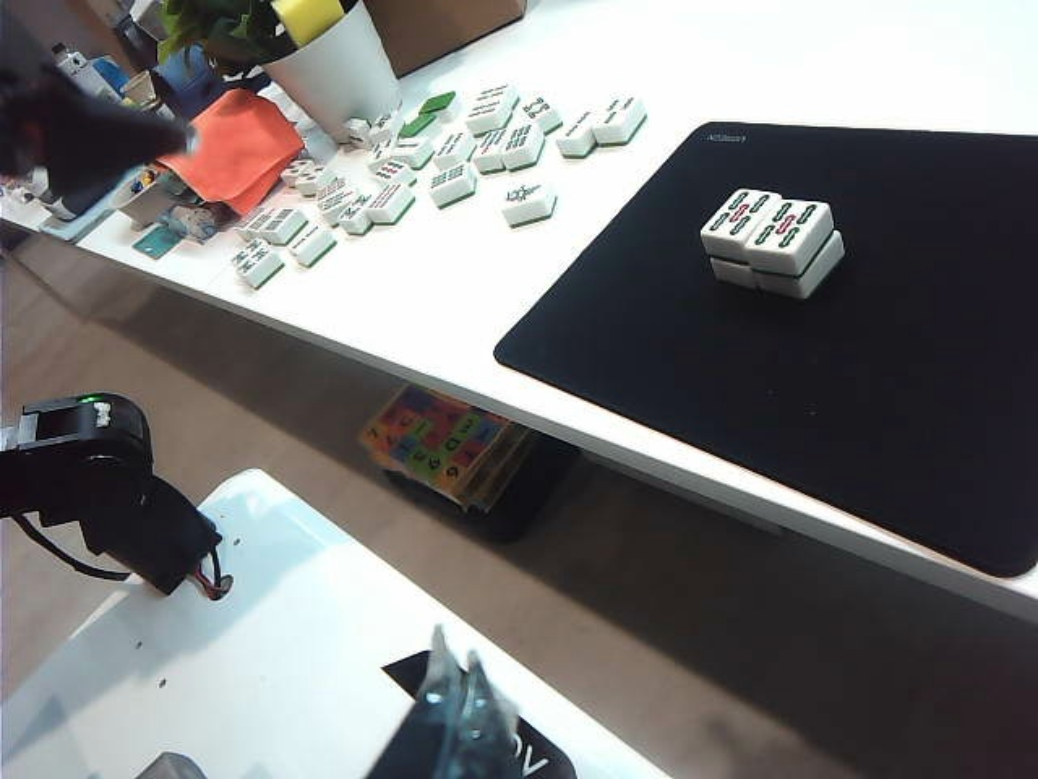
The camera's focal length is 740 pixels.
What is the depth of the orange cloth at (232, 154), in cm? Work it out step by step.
Actual span ≈ 16.3 cm
Opposite edges: (198, 195), (275, 103)
Span in the image = √((275 − 198)² + (195 − 103)²) = 120 px
Depth = focal length × actual span / span in the image = 740 × 16.3 / 120 = 100.5 cm
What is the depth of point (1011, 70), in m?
0.51
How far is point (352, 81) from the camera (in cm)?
94.0
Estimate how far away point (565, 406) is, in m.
0.49
